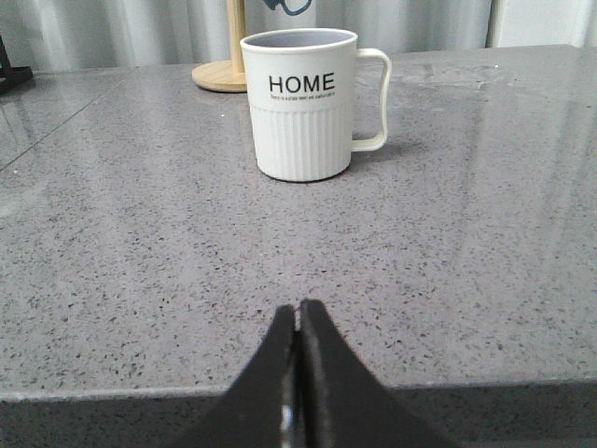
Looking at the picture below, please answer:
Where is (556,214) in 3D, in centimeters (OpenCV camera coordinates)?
(16.5, 0.1, 29.3)

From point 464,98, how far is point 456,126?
0.09m

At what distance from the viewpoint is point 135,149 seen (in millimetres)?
418

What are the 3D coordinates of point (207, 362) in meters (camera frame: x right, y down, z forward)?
(-0.038, 0.064, 0.198)

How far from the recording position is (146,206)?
0.32m

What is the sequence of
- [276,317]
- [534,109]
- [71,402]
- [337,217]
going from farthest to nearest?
[534,109] > [337,217] > [71,402] > [276,317]

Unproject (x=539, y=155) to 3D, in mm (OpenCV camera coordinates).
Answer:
(195, -46, 370)

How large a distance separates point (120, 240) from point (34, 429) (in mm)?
120

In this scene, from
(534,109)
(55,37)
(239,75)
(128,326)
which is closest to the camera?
(128,326)

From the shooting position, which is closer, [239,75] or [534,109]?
[534,109]

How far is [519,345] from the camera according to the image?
0.656 feet

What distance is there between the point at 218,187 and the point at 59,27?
1.756ft

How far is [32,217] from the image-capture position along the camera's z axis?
316mm

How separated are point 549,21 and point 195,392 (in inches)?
30.20

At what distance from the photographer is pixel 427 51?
0.75 metres

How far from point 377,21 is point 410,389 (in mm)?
667

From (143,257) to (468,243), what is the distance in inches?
7.49

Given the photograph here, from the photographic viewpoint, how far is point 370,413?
68 millimetres

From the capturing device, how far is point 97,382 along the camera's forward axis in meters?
0.19

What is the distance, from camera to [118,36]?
72.3 cm

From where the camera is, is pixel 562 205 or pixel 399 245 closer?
pixel 399 245

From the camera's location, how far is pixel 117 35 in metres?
0.72

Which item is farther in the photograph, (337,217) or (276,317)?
(337,217)
